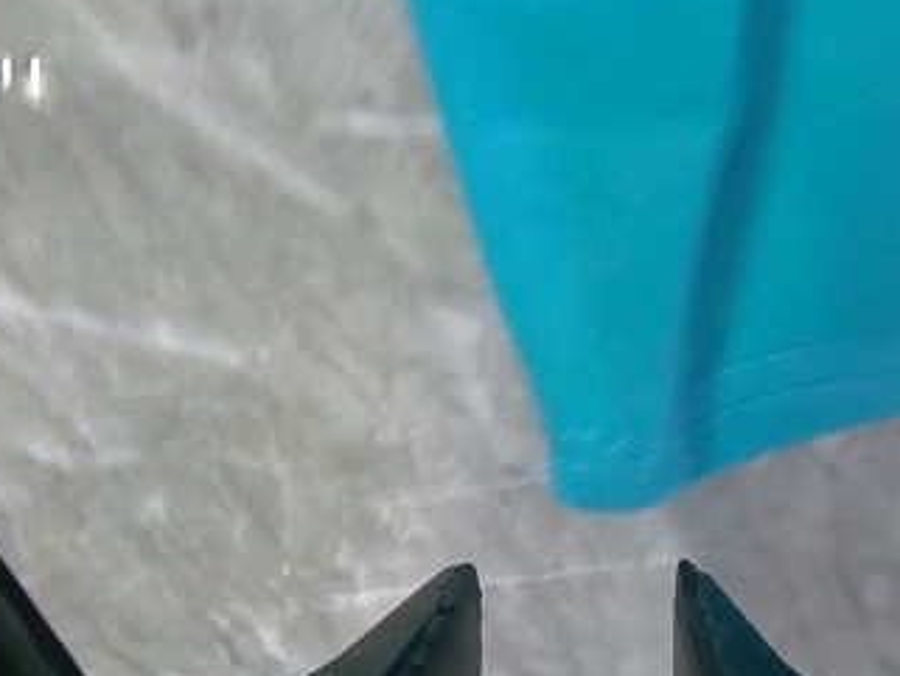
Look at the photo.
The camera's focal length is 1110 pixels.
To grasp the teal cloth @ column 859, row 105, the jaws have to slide right.
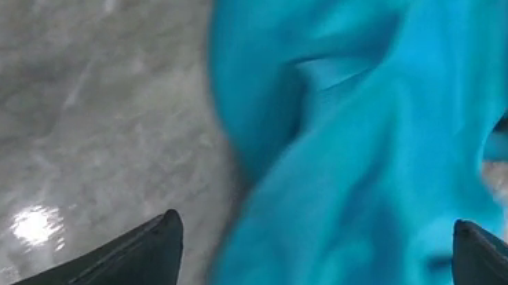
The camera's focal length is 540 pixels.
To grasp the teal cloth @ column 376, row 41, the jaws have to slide right.
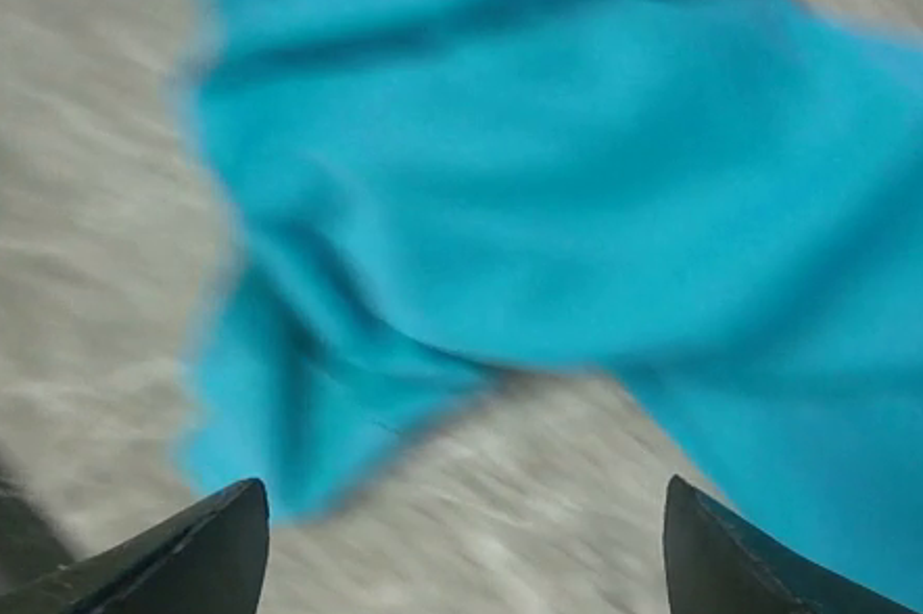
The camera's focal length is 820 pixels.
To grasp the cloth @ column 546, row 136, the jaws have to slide right.
